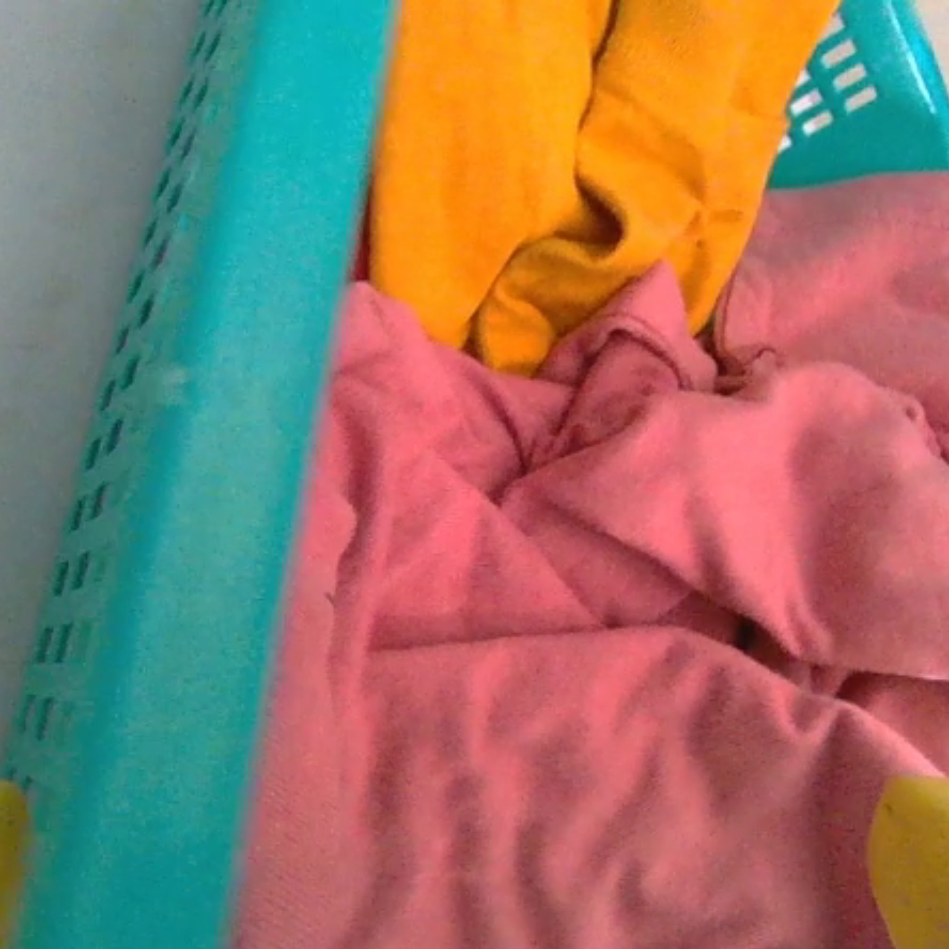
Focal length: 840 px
Looking at the teal basket at 870,107, you'd find the gripper off to the left in this shot.
For the teal basket at 870,107 versus the pink cloth at 638,608 in the camera frame, the vertical direction is up.
Relative to the pink cloth at 638,608, the gripper is on the left.
toward the pink cloth at 638,608, the camera-relative depth direction for the teal basket at 870,107: closer
